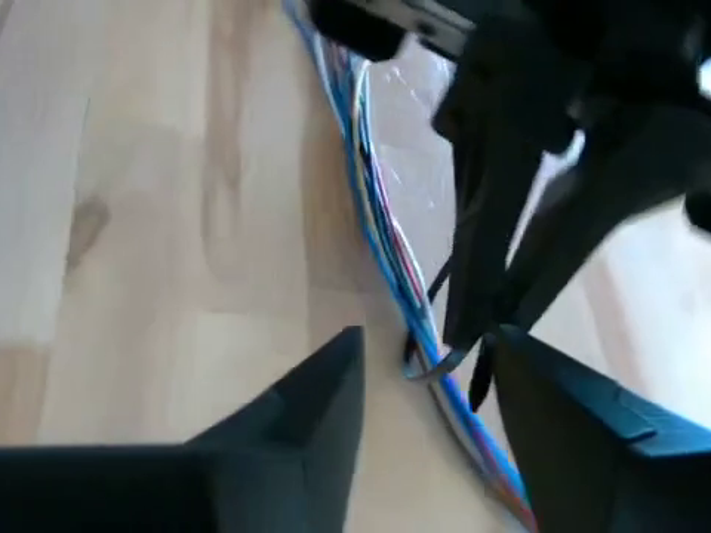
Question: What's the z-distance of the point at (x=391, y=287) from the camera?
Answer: 22.4 cm.

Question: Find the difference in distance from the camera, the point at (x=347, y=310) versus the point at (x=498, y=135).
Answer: 9.1 cm.

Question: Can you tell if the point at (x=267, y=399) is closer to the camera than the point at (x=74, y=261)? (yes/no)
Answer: Yes.

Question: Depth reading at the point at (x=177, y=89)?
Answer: 21.9 cm.

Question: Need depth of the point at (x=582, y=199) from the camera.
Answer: 11.8 cm.

